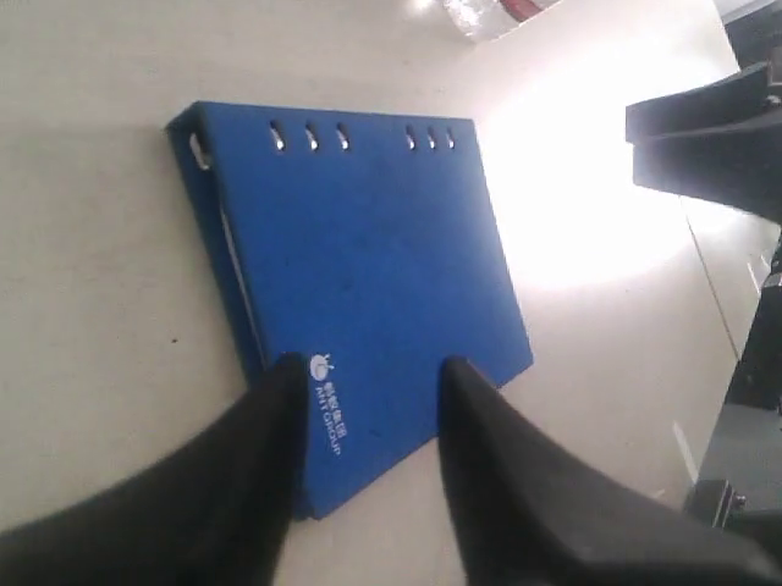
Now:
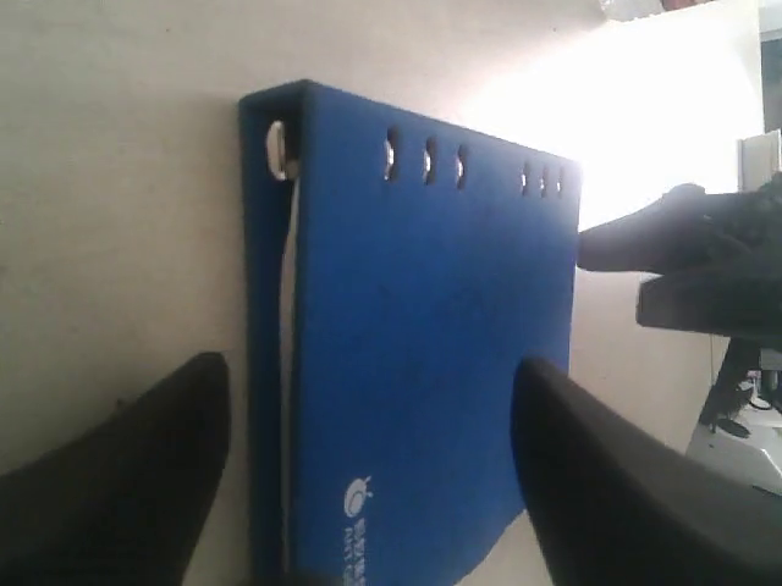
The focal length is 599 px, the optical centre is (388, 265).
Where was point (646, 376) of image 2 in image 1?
[626, 357]
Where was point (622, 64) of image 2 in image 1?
[510, 75]
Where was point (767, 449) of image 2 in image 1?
out of view
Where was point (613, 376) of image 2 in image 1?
[574, 360]
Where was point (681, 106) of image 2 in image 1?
[607, 100]
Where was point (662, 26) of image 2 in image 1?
[560, 34]
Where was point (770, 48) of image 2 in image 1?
[740, 27]
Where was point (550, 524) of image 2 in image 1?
on the gripper
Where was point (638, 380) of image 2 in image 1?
[613, 362]
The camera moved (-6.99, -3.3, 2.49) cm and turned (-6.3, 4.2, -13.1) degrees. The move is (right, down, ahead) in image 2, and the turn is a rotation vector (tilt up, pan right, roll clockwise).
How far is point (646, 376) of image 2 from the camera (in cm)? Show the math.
In image 1: (626, 357)
Lens distortion: small
Corrected for the turn = (626, 357) rotated by (6.3, -4.2, 13.1) degrees = (555, 334)
Parallax in x = 555 − 646 = -91 px
Pixels from centre = 555 − 388 = 167 px
Depth = (focal length × move right − pixels from centre × move ahead) ÷ parallax = (599 × (-6.99) − 167 × 2.49) ÷ (-91) = (-4187.01 − 415.83) ÷ (-91) = -4602.84 ÷ (-91) = 50.6 cm
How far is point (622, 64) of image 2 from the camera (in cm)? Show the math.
In image 1: (510, 75)
Lens distortion: small
Corrected for the turn = (510, 75) rotated by (6.3, -4.2, 13.1) degrees = (517, 33)
Parallax in x = 517 − 622 = -105 px
Pixels from centre = 517 − 388 = 129 px
Depth = (focal length × move right − pixels from centre × move ahead) ÷ parallax = (599 × (-6.99) − 129 × 2.49) ÷ (-105) = (-4187.01 − 321.21) ÷ (-105) = -4508.22 ÷ (-105) = 42.9 cm
